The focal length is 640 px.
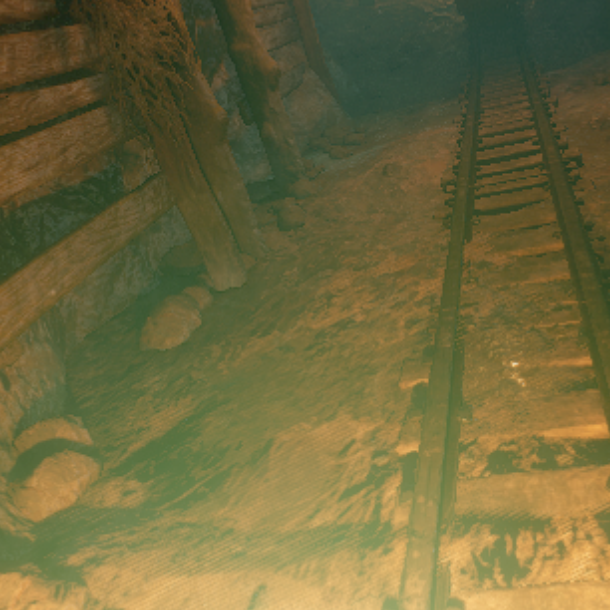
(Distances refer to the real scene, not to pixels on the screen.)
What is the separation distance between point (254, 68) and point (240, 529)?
15.2ft

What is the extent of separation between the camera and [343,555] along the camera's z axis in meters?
2.20

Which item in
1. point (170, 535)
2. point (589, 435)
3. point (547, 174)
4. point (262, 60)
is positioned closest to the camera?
point (589, 435)

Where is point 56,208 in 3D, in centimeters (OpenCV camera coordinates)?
(-160, -68, 455)

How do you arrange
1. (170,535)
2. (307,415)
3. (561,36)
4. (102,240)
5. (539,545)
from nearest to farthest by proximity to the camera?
(539,545) < (170,535) < (307,415) < (102,240) < (561,36)

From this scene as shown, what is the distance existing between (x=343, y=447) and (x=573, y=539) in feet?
3.56

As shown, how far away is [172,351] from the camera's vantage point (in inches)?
166

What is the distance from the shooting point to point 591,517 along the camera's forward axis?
199 cm

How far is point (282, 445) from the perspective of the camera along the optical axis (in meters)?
2.99

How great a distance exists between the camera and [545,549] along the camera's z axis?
76.8 inches

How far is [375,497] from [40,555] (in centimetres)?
124

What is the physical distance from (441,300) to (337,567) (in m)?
1.53

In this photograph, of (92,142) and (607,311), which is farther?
(92,142)

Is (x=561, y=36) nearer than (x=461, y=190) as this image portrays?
No

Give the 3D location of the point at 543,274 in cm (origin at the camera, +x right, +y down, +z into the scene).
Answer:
(133, -18, 337)

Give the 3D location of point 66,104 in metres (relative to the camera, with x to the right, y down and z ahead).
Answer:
(-1.30, -1.15, 3.75)

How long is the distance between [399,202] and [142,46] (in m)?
2.41

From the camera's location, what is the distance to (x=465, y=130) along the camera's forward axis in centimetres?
605

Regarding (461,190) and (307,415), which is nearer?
(307,415)

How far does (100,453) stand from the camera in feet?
11.2

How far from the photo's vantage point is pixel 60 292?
3.48 m

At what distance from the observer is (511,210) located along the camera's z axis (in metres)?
4.42

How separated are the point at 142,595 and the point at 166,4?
340 cm
